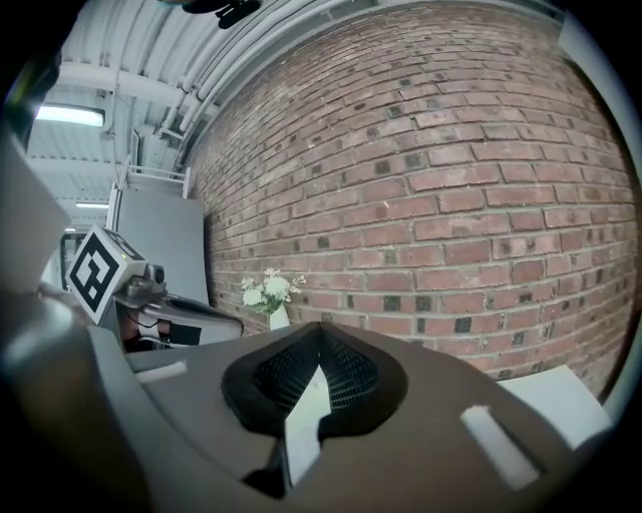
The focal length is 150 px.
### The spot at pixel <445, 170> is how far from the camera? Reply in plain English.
That's 27.0 cm.

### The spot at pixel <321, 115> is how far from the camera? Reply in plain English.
That's 43.0 cm.

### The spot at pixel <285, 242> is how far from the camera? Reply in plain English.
That's 52.0 cm.

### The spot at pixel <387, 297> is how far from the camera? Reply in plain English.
That's 35.5 cm.

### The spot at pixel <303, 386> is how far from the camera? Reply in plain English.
That's 7.8 cm.

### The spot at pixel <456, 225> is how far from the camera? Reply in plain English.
That's 26.9 cm.

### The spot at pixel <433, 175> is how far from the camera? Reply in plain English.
I'd say 28.6 cm.

